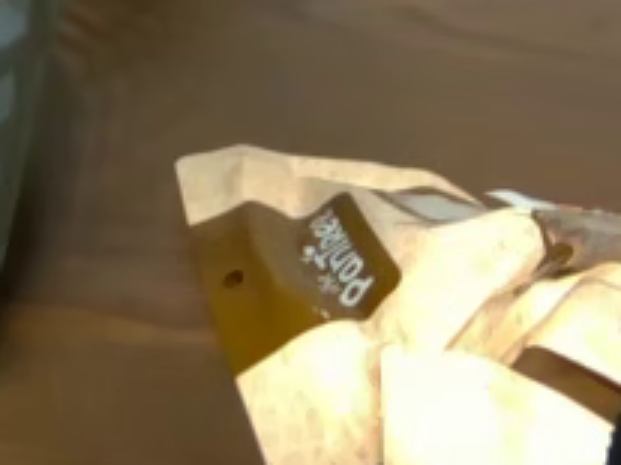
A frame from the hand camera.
**Question:** Is point (x=244, y=463) more than 10 cm from where the picture was taken? (Y/N)
**Answer:** Y

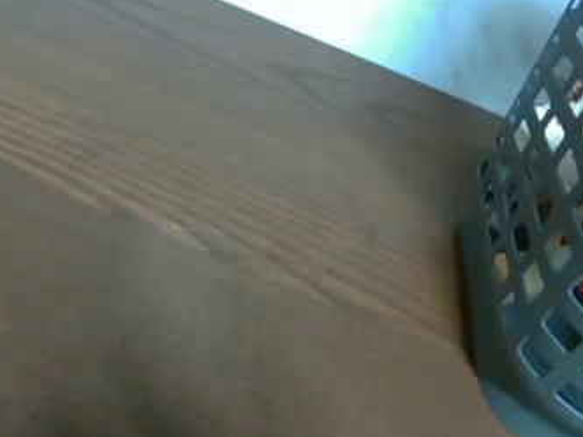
**Question:** Is point (x=492, y=388) more than 14 cm from where the picture was taken? (Y/N)
**Answer:** Y

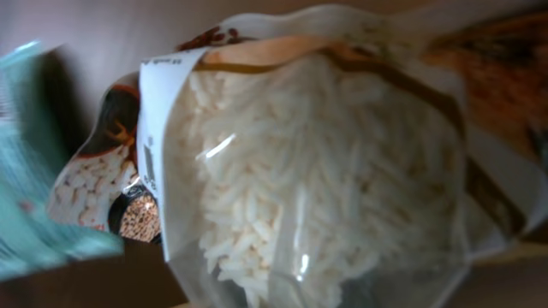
**Question:** Is point (x=139, y=256) more than 14 cm from where the picture was taken? (Y/N)
**Answer:** Y

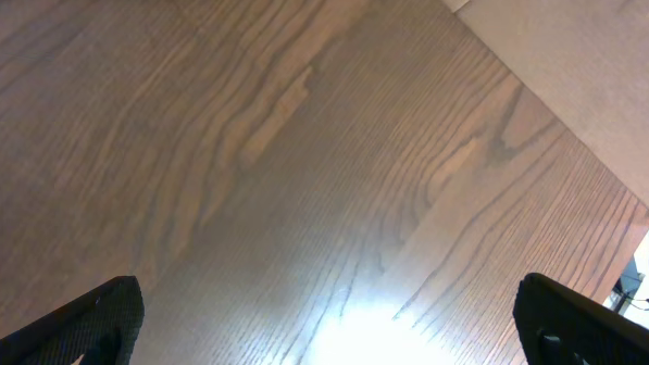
**Question:** Is point (x=478, y=285) more than 20 cm from where the picture was taken? (Y/N)
**Answer:** Y

